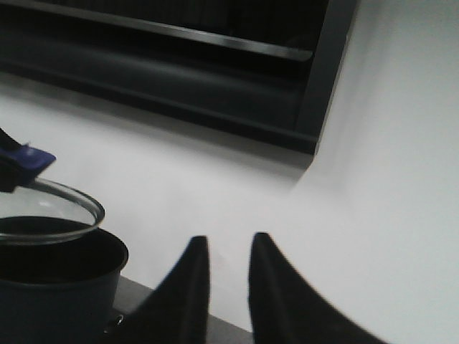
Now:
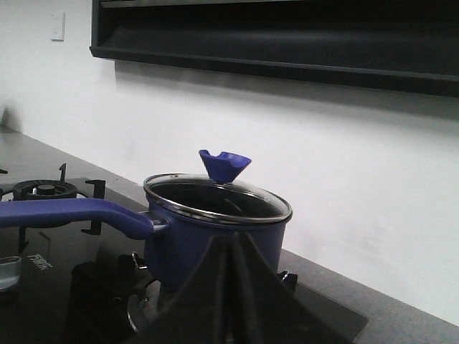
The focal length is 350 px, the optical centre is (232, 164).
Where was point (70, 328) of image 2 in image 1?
out of view
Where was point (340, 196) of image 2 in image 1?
[186, 225]
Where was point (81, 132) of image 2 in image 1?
out of view
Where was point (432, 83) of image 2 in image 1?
[263, 132]
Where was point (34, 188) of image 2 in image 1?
out of view
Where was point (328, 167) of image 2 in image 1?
[176, 197]
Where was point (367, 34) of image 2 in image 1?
[213, 78]
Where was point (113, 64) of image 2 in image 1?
out of view
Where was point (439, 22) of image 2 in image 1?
[271, 79]
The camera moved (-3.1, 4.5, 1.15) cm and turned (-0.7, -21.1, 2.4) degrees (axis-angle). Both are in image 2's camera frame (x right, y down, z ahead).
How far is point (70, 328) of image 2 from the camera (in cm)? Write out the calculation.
In image 1: out of view, so can't triangulate
Estimated depth ≈ 36.7 cm
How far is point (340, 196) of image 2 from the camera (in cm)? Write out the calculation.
In image 1: (186, 225)
Lens distortion: small
Corrected for the turn = (186, 225) rotated by (0.7, 21.1, -2.4) degrees = (319, 221)
Disparity in y = 221 − 196 = 25 px
Pixels from centre = 221 − 164 = 57 px
Depth = (focal length × move down − pixels from centre × move ahead) ÷ disparity = (350 × 4.5 − 57 × 1.15) ÷ 25 = (1575 − 65.55) ÷ 25 = 1509.45 ÷ 25 = 60.4 cm
